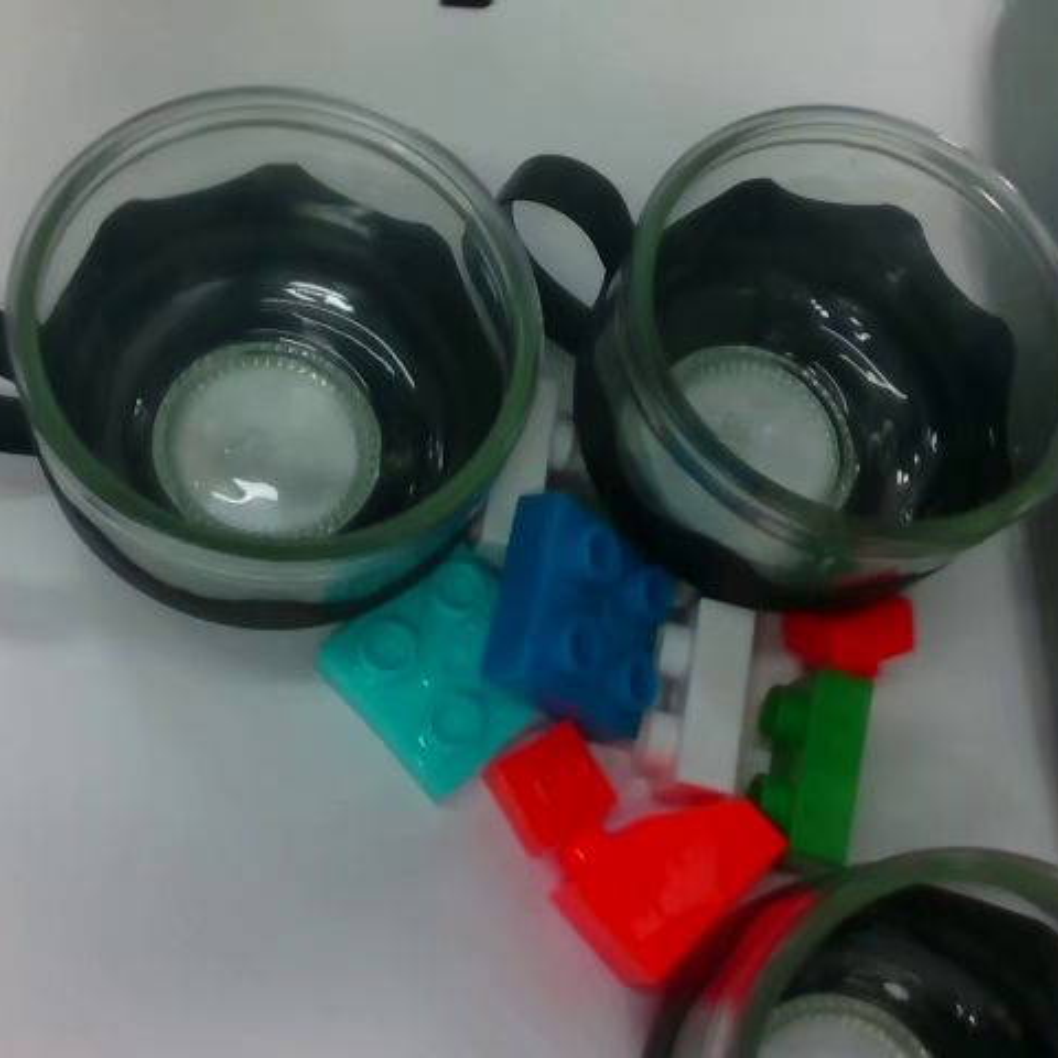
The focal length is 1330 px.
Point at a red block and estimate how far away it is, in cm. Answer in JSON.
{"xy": [547, 783], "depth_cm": 21.2}
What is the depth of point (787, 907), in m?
0.18
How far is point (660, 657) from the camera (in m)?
0.22
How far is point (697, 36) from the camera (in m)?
0.28
